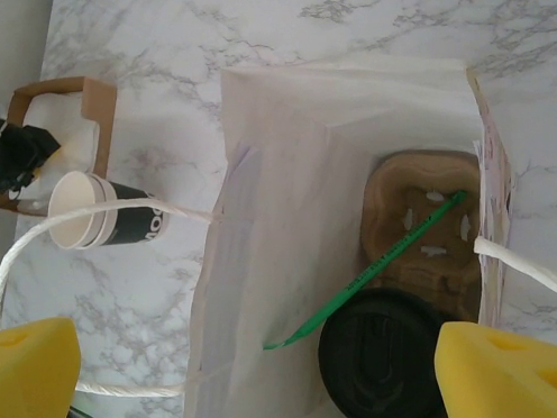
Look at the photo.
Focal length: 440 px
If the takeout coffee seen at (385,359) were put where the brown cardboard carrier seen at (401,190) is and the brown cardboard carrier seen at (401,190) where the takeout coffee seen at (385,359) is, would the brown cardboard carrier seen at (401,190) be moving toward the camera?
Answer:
yes
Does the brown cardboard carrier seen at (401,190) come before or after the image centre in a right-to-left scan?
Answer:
before
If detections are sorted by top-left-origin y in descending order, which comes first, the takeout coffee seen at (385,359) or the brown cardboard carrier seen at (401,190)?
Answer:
the takeout coffee
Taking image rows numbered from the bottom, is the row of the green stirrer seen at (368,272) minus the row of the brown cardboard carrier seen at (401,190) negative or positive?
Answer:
negative
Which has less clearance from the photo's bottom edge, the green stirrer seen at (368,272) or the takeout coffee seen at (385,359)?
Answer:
the takeout coffee
